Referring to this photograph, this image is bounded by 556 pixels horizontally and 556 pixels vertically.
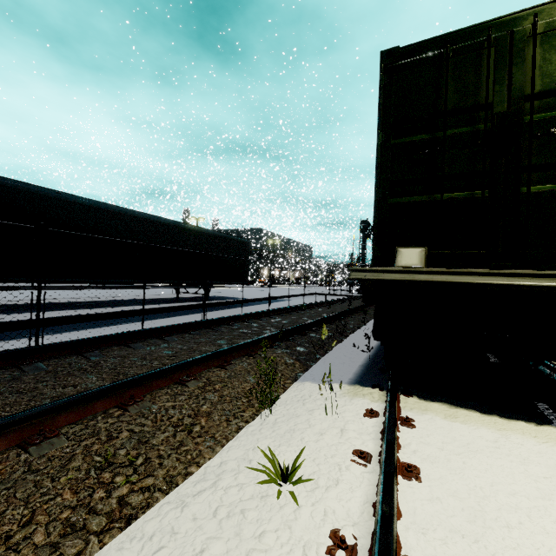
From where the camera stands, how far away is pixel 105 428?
225 centimetres

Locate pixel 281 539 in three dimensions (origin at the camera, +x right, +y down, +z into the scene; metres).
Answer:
(0.01, 1.24, 1.32)

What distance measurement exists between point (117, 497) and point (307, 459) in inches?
47.7

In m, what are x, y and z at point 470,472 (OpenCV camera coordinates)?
(1.28, 1.29, 1.85)

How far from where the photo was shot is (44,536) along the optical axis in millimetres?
1417

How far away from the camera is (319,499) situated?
155cm

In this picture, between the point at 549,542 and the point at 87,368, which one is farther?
the point at 87,368

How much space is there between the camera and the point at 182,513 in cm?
153

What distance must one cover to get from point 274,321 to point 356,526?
7.10 meters

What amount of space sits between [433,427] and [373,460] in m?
0.85

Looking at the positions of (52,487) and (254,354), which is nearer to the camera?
(52,487)

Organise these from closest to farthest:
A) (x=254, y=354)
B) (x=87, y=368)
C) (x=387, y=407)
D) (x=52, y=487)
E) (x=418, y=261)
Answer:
(x=52, y=487)
(x=387, y=407)
(x=418, y=261)
(x=87, y=368)
(x=254, y=354)

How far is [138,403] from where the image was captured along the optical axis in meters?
2.65

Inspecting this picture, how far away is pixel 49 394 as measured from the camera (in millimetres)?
2855

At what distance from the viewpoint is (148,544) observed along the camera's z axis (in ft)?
4.54

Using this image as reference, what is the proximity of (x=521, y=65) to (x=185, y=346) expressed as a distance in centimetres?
581

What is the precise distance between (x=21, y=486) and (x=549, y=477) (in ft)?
11.0

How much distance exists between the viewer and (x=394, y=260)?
10.3ft

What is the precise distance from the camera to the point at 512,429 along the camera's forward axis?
2453 mm

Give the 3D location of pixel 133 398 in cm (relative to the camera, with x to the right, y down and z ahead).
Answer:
(-139, 115, 266)

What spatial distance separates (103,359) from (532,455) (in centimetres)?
491

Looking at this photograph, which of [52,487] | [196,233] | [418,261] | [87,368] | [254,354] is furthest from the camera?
[196,233]

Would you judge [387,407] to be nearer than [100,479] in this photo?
No
